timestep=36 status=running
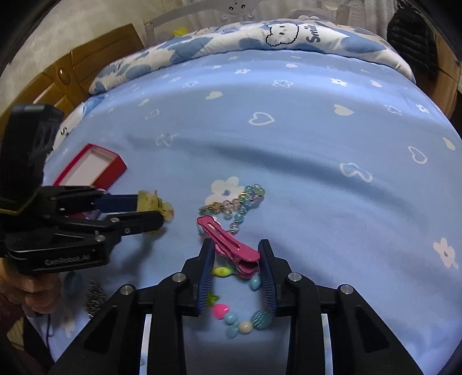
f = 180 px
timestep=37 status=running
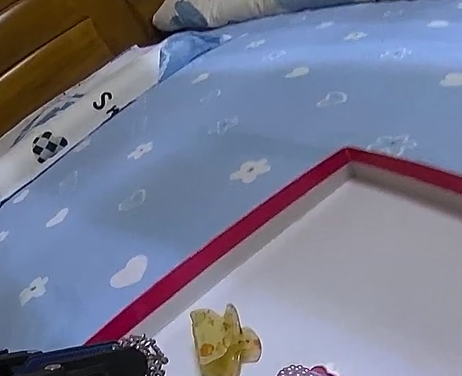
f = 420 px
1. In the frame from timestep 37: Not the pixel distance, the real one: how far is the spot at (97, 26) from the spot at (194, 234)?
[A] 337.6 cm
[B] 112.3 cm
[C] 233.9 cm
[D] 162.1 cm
B
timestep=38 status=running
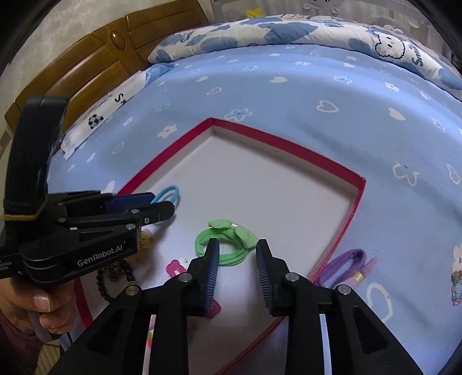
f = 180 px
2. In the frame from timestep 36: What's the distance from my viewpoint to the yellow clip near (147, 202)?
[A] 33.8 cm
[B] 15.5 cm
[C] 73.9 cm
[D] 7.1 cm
B
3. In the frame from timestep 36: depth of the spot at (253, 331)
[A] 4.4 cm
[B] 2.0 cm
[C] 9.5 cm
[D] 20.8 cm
C
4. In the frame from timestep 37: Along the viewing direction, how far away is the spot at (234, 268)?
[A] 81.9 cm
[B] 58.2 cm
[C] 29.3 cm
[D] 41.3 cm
C
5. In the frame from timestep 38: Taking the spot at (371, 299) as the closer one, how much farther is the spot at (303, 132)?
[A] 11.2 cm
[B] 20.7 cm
A
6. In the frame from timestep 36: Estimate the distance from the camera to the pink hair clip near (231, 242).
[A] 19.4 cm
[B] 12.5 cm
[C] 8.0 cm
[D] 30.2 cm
B
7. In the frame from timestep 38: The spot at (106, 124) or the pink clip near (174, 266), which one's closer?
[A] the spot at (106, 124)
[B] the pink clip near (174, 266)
B
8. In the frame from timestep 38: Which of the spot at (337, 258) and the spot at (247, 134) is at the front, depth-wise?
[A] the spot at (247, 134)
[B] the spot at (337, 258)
B
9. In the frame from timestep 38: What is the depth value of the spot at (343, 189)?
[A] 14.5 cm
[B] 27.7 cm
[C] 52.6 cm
A
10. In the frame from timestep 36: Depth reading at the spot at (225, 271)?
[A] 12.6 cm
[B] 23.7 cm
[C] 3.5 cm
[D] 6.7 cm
A
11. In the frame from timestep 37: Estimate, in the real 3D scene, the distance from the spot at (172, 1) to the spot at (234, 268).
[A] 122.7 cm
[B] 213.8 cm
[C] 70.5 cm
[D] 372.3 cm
A
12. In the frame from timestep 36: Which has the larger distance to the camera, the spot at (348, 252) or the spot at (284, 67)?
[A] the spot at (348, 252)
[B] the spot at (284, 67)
B
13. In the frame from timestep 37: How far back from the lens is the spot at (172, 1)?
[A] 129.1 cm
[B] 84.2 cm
A
